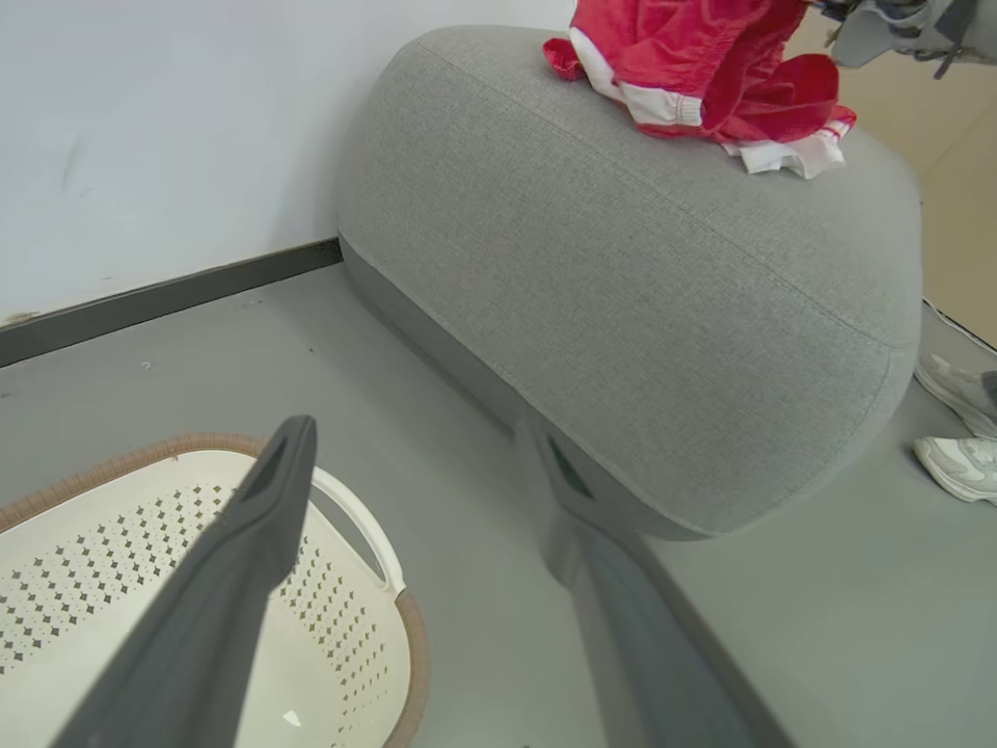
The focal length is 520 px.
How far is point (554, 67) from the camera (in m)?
0.43
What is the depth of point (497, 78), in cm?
44.1
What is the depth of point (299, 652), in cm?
37.9
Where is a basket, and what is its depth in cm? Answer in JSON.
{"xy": [22, 644], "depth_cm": 31.5}
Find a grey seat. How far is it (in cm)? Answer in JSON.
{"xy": [645, 291], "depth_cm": 39.4}
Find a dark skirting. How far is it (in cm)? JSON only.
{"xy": [76, 322], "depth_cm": 51.0}
